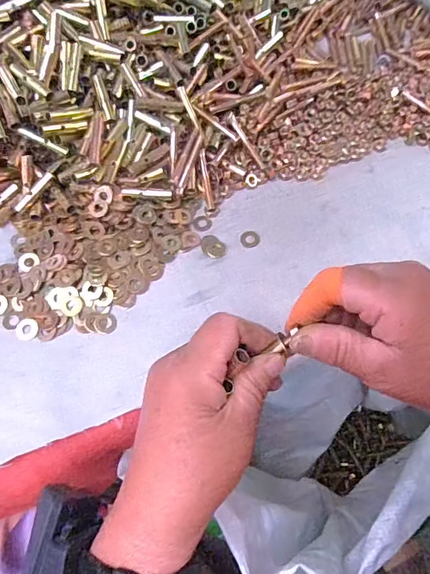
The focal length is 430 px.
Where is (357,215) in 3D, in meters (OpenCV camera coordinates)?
(0.127, -0.063, 0.383)

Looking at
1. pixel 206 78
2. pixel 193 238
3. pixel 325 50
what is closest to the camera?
pixel 193 238

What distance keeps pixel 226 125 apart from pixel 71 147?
0.469 ft

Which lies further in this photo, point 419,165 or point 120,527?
point 419,165

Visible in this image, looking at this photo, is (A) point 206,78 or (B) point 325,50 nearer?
(A) point 206,78

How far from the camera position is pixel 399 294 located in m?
0.222

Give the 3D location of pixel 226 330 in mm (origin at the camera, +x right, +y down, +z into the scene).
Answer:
(6, 24, 245)

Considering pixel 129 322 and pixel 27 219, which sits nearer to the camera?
pixel 129 322

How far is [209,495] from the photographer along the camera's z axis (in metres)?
0.221

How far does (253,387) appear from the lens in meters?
0.250

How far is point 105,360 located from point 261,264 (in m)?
0.147

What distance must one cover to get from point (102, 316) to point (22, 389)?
7.8 cm

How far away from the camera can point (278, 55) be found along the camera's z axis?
0.457m

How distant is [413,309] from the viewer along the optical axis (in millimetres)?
219

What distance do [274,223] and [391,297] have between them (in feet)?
0.576

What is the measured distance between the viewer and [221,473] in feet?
0.735

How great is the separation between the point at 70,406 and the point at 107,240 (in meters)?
0.138

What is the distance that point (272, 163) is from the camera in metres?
0.405

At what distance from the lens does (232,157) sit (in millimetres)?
407

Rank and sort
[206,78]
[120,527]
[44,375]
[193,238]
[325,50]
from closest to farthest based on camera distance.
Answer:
[120,527], [44,375], [193,238], [206,78], [325,50]

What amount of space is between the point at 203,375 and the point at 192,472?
48 mm

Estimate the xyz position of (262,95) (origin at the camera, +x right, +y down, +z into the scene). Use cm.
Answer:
(4.6, -18.4, 41.5)

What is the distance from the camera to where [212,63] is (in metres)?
0.426
